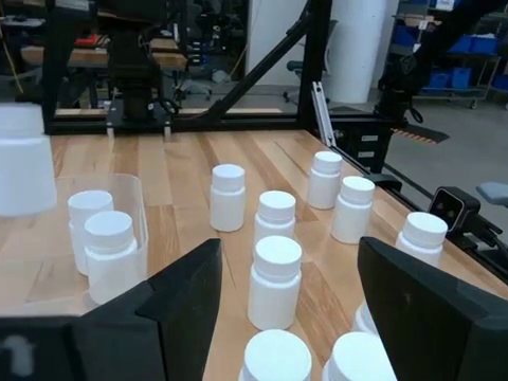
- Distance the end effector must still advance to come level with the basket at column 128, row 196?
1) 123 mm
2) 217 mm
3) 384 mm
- 2
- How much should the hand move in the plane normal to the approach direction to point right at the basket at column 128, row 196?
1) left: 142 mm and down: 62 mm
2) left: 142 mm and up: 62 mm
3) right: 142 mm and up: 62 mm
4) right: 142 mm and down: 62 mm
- 1
